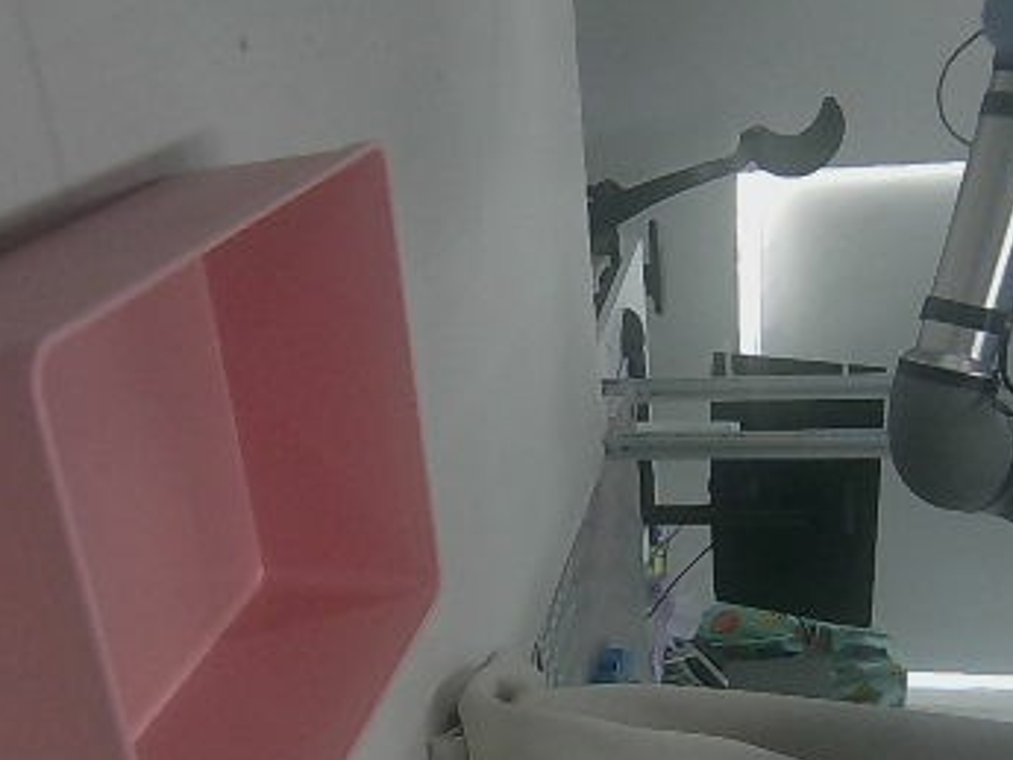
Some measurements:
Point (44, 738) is 7.2 cm above the table.
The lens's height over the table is 30.8 cm.
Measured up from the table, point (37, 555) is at 8.8 cm.
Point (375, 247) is 9.2 cm above the table.
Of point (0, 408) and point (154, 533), point (154, 533) is lower.
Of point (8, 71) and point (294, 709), point (294, 709) is higher.
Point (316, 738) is 8.5 cm above the table.
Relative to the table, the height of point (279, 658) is 4.0 cm.
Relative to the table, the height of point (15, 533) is 8.2 cm.
